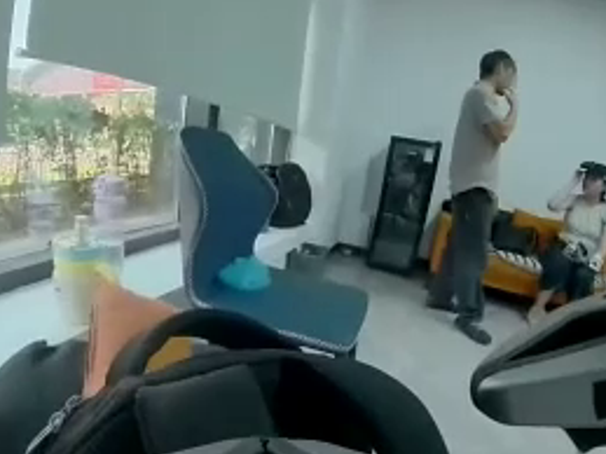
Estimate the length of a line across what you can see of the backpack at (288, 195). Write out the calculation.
Physical size ≈ 34.9 cm
Edge pixels: (283, 164), (293, 224)
Size in pixels = √((293 - 283)² + (224 - 164)²) = 61 px
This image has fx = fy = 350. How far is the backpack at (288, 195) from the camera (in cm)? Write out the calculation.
Depth = focal length × physical size / size in pixels = 350 × 34.9 / 61 = 200.2 cm
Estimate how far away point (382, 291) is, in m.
2.34
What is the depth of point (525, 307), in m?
2.27
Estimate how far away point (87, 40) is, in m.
0.71
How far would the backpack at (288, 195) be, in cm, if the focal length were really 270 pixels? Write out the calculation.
Depth = focal length × physical size / size in pixels = 270 × 34.9 / 61 = 154.5 cm
